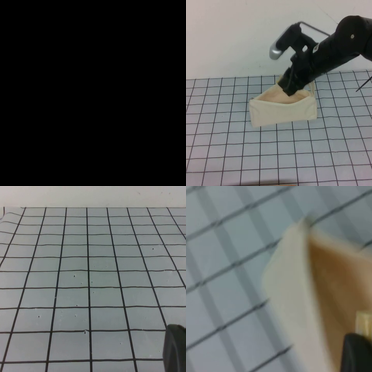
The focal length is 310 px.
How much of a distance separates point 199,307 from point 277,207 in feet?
0.466

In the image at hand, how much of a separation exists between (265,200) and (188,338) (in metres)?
0.172

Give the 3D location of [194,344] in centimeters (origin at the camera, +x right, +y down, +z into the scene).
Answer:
(-8.0, 6.2, 29.5)

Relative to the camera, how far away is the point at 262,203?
1.156 feet

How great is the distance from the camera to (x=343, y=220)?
35.7cm

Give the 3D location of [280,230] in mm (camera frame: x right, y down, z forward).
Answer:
(1, -53, 345)

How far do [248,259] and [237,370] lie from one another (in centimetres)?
11.4

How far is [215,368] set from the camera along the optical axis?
11.45 inches

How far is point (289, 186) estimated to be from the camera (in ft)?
1.185

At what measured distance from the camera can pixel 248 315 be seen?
309mm

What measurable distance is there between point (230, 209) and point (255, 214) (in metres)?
0.029

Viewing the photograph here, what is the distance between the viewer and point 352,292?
0.334 m

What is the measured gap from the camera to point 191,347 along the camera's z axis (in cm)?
29.5

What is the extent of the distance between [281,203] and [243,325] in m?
0.146

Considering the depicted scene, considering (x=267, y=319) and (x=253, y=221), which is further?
(x=253, y=221)

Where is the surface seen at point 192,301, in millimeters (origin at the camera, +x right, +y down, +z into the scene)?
(-86, 22, 309)

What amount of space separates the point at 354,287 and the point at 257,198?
0.479 ft

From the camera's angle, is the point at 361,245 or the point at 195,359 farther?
the point at 361,245

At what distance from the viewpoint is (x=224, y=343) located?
29.8 centimetres

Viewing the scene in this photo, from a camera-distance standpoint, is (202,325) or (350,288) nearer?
(202,325)

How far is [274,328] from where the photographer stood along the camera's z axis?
1.009 feet
